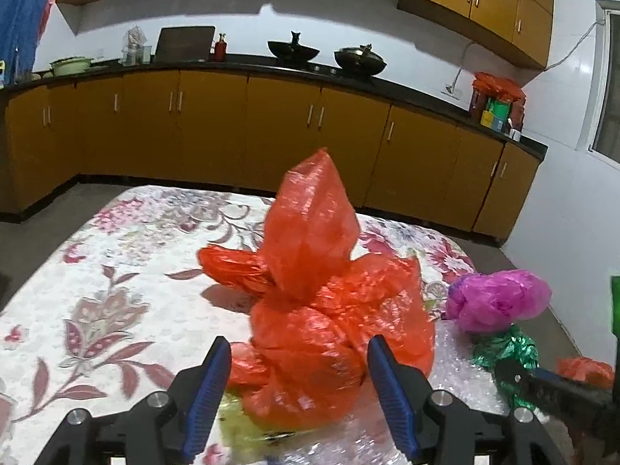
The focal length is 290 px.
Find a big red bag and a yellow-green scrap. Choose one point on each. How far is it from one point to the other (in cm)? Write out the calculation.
Big red bag: at (326, 321), depth: about 15.9 cm
Yellow-green scrap: at (244, 425), depth: about 15.9 cm
Difference in the image plane: about 8.2 cm
Depth difference = 15.9 - 15.9 = 0.0 cm
Distance = sqrt(difference in the image plane^2 + depth difference^2) = sqrt(8.2^2 + 0.0^2) = 8.2 cm
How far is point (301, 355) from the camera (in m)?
0.149
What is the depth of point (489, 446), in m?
0.058
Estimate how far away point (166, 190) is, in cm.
40.2
